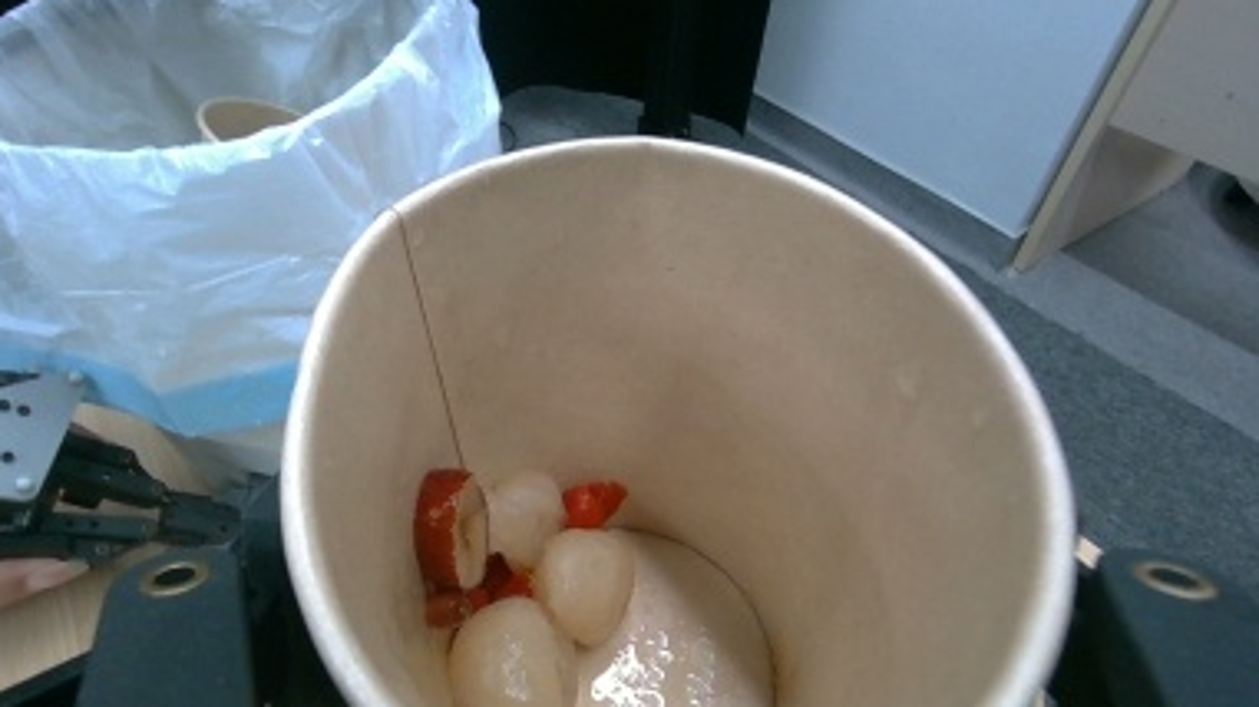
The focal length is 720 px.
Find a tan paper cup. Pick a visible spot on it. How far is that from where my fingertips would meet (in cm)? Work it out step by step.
Where the fingertips would meet: at (619, 441), depth ≈ 11.2 cm
Tan paper cup: at (629, 308), depth ≈ 12.2 cm
Forward = object depth − fingertip depth = 12.2 − 11.2 = 1.0 cm
Right of the fingertips ≈ 0.3 cm
Down from the fingertips ≈ -2.2 cm
Distance = √(forward² + right² + down²) = √(1.0² + 0.3² + (-2.2)²) = 2.4 cm
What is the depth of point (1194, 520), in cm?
109.4
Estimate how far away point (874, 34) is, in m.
1.479
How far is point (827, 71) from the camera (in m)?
1.607
